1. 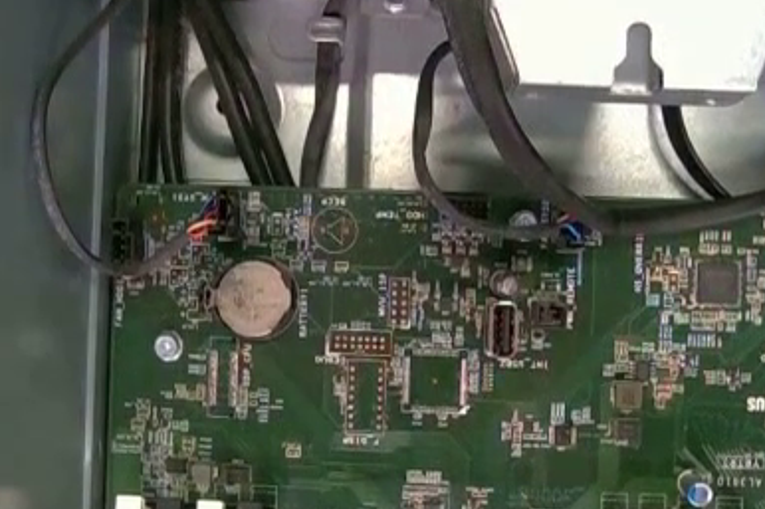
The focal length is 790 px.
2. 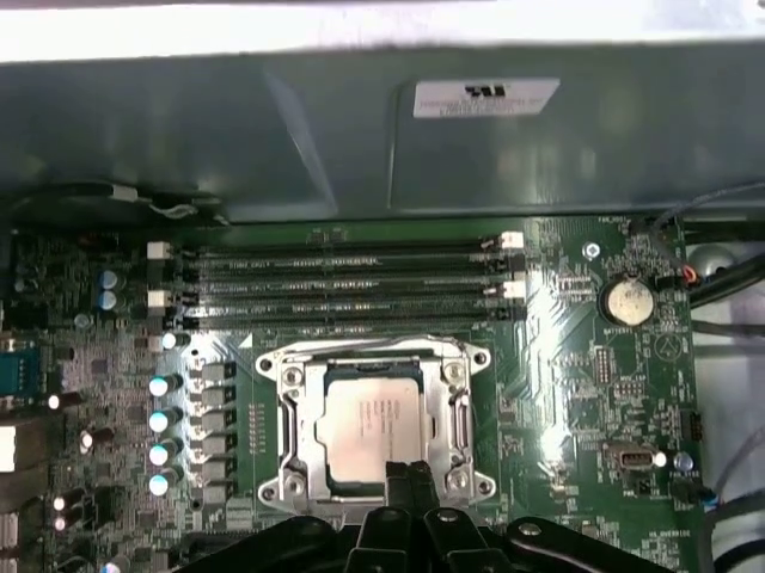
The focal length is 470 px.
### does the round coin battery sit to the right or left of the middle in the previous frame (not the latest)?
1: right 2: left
2: left

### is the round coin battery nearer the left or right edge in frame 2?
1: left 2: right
2: right

